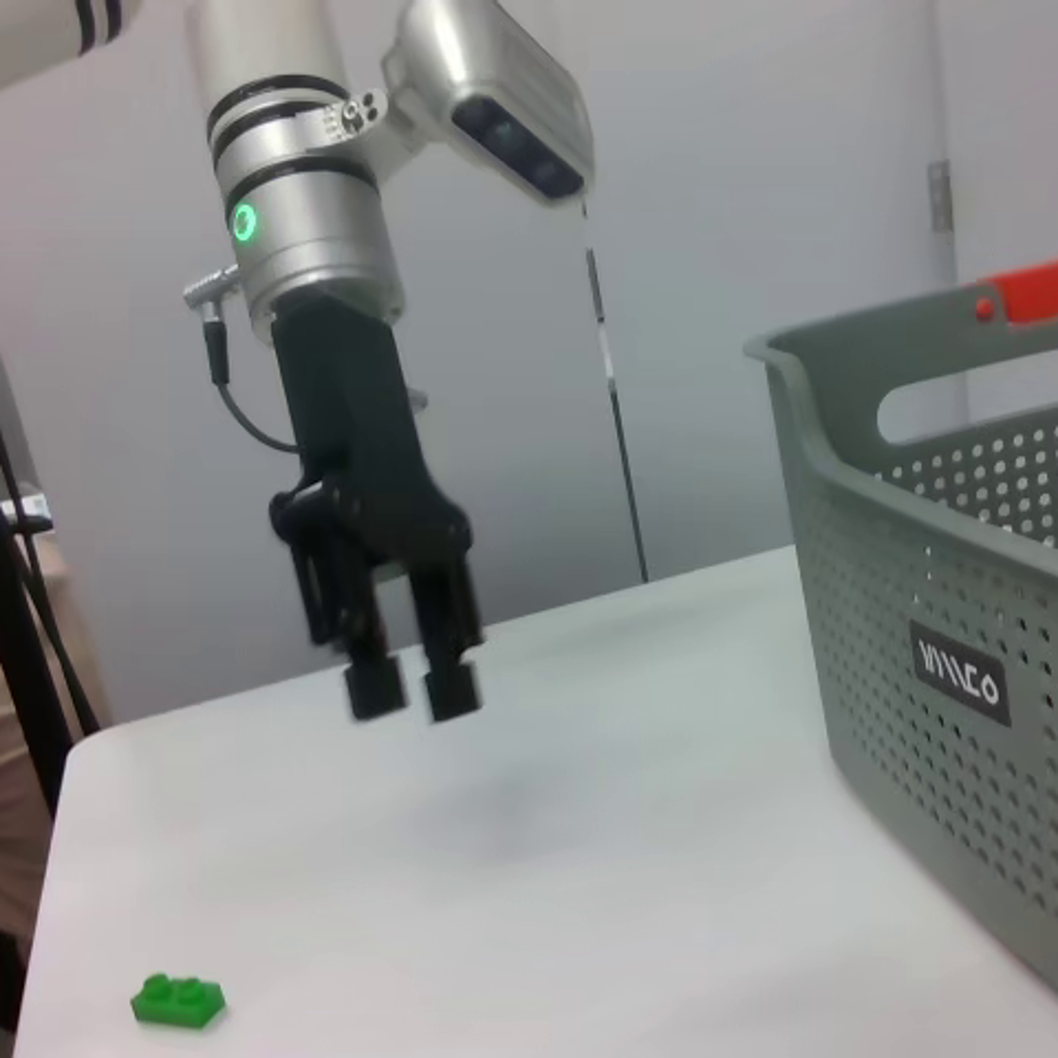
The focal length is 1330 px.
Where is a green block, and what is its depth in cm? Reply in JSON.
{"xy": [179, 1003], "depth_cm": 50.4}
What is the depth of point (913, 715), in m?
0.478
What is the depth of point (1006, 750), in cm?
41.9
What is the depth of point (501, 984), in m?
0.497
